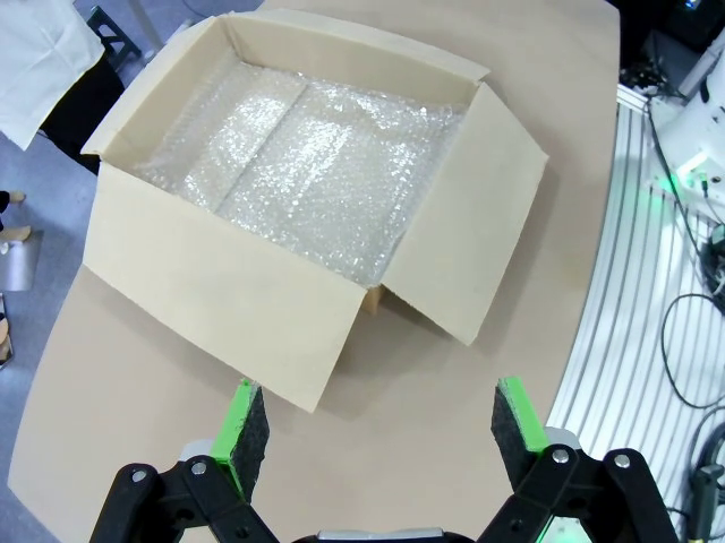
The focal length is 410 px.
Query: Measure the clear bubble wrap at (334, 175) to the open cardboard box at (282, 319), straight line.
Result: 0.193 m.
